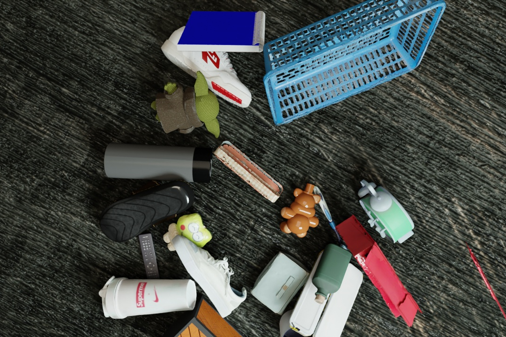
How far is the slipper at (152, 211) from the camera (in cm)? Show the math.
Opposite edges: (102, 231), (190, 186)
Actual size parallel to the image plane ≈ 23.4 cm
Apparent size = √((190 − 102)² + (231 − 186)²) = 99 px
Focal length ≈ 430 px
Distance = focal length × actual size / apparent size = 430 × 23.4 / 99 = 101.6 cm
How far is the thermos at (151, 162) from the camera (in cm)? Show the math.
Opposite edges: (103, 160), (211, 165)
Actual size parallel to the image plane ≈ 25.2 cm
Apparent size = √((211 − 103)² + (165 − 160)²) = 108 px
Distance = focal length × actual size / apparent size = 430 × 25.2 / 108 = 100.3 cm
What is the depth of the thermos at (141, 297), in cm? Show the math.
Opposite edges: (98, 294), (196, 298)
Actual size parallel to the image plane ≈ 23.0 cm
Apparent size = √((196 − 98)² + (298 − 294)²) = 98 px
Distance = focal length × actual size / apparent size = 430 × 23.0 / 98 = 100.9 cm
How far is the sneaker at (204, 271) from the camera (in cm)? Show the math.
Opposite edges: (177, 234), (234, 309)
Actual size parallel to the image plane ≈ 22.1 cm
Apparent size = √((234 − 177)² + (309 − 234)²) = 94 px
Distance = focal length × actual size / apparent size = 430 × 22.1 / 94 = 101.1 cm
